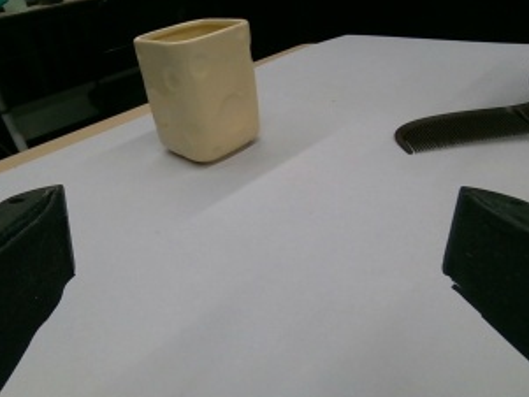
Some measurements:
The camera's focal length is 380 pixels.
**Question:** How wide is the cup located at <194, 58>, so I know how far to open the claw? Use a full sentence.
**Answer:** A gripper closing on the cup located at <194, 58> needs an opening of about 9.7 cm.

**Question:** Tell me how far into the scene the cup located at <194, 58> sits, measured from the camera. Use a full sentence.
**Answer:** Measured from the camera, the cup located at <194, 58> is 29.6 cm away.

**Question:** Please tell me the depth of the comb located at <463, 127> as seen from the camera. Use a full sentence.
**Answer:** The comb located at <463, 127> lies at roughly 33.5 cm from the camera.

